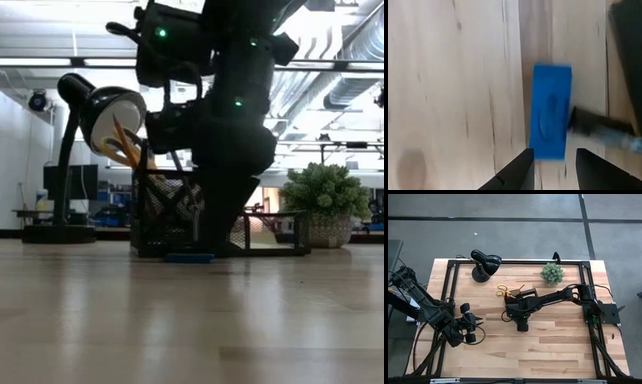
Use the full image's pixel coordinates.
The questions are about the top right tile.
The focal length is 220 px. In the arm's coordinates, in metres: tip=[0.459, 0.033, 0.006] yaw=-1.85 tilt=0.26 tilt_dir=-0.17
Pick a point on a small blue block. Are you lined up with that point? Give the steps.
Small blue block: at (550, 111)
Spot straight below the gripper: (557, 154)
Offset right in the image ~ -0.004 m
Offset up in the image ~ 0.023 m
Image right, in the arm's axes = (cos(yaw), sin(yaw)) = (cos(-1.85), sin(-1.85)) = (-0.276, -0.961)
Image up, in the arm's axes = (-sin(yaw), cos(yaw)) = (0.961, -0.276)
Move = offset right * image right + offset up * image up = -0.004 * (-0.276, -0.961) + 0.023 * (0.961, -0.276) = (0.023, -0.003) m
Target = tip + move = (0.459, 0.033) + (0.023, -0.003) = (0.482, 0.030) m
Length of the move = sqrt(0.023**2 + (-0.003)**2) = 0.023 m
Lined up (within 0.02 m)? 0.023 >= 0.02, so no
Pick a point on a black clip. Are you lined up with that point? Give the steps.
Black clip: at (588, 122)
Spot straight below the gripper: (557, 154)
Offset right in the image ~ 0.015 m
Offset up in the image ~ 0.017 m
Image right, in the arm's axes = (cos(yaw), sin(yaw)) = (cos(-1.85), sin(-1.85)) = (-0.276, -0.961)
Image up, in the arm's axes = (-sin(yaw), cos(yaw)) = (0.961, -0.276)
Move = offset right * image right + offset up * image up = 0.015 * (-0.276, -0.961) + 0.017 * (0.961, -0.276) = (0.012, -0.019) m
Target = tip + move = (0.459, 0.033) + (0.012, -0.019) = (0.471, 0.014) m
Length of the move = sqrt(0.012**2 + (-0.019)**2) = 0.022 m
Lined up (within 0.02 m)? 0.022 >= 0.02, so no
